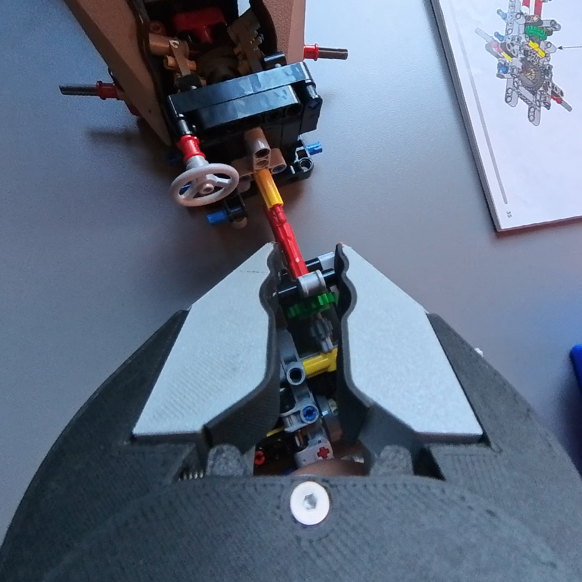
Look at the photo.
### How far off is the spot at pixel (524, 55) from whoever took this picture?
A. 18.0 inches
B. 7.3 inches
C. 11.4 inches
B. 7.3 inches

### Judging from the image, how far is the yellow connector at (318, 363) from the spot at pixel (424, 446)?
A. 1.3 inches
B. 2.8 inches
C. 4.2 inches
D. 1.9 inches
B. 2.8 inches

### What's the 3D distance the red axle at (286, 239) to the green gear at (308, 305)?
A. 0.2 inches
B. 0.1 inches
C. 0.5 inches
D. 1.2 inches
D. 1.2 inches

